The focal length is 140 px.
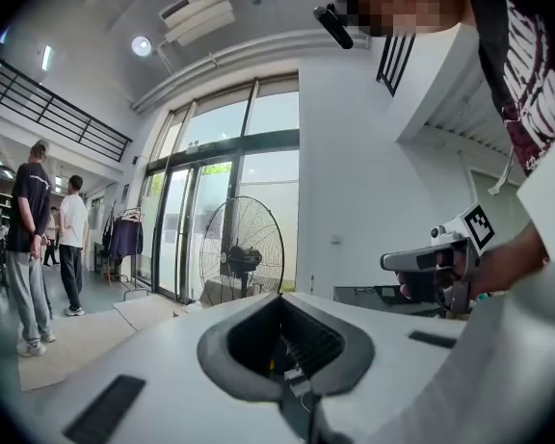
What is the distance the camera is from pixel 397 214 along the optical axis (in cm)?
119.9

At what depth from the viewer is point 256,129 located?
6.875ft

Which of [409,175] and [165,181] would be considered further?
[165,181]

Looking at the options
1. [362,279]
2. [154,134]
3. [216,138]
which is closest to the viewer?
[362,279]

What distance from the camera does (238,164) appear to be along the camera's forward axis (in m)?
2.005

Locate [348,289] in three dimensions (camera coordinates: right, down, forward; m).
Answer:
(0.511, 0.488, 0.936)

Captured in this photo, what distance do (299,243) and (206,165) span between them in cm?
200.3

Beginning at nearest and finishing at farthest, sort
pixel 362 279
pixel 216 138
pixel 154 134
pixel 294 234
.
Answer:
pixel 362 279 < pixel 294 234 < pixel 216 138 < pixel 154 134

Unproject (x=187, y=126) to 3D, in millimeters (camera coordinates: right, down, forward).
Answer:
(-2022, -2149, 2620)

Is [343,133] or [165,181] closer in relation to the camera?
[343,133]

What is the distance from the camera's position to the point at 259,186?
6.330ft

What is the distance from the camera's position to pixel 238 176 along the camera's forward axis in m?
1.993

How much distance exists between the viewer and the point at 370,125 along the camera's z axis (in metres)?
1.381

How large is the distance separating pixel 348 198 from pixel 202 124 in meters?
3.093

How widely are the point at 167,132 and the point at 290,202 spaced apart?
12.249 ft

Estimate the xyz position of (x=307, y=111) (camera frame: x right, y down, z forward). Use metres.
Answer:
(0.391, -1.435, 1.596)

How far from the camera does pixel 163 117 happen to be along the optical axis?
8.973 ft

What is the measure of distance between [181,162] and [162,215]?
1042mm

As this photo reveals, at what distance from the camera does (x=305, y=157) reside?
1.499 meters

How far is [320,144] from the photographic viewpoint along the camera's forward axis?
148.6cm

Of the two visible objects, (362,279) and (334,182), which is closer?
(362,279)

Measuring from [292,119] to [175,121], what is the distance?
10.208 ft

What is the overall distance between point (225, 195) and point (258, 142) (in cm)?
90.7
